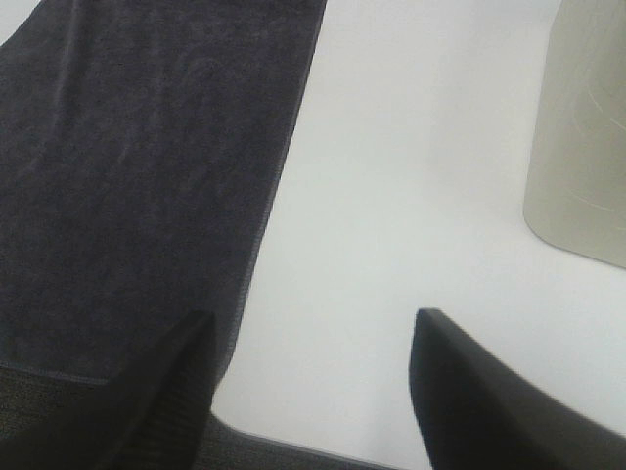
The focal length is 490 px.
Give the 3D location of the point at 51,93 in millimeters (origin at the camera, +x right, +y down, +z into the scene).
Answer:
(-244, -116, 461)

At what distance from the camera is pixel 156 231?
385 mm

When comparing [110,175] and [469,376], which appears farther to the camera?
[110,175]

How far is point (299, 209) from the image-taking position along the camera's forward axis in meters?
0.402

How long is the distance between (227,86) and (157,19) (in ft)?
0.420

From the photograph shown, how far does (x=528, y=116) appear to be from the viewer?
18.49 inches

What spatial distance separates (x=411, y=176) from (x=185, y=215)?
0.193m

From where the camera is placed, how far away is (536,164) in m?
0.400

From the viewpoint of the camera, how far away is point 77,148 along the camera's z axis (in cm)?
42.7

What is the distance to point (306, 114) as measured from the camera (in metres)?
0.461

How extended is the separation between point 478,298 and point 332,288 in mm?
109

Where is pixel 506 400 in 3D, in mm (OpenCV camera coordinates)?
(31, 29, 78)

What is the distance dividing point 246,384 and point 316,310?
0.228ft

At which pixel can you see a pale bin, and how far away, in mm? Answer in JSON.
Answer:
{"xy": [586, 147], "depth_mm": 308}

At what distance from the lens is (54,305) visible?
0.350 metres

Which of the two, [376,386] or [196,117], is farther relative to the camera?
[196,117]

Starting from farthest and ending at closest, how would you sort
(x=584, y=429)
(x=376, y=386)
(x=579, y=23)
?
(x=579, y=23) → (x=376, y=386) → (x=584, y=429)

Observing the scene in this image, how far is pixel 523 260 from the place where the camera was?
383 mm
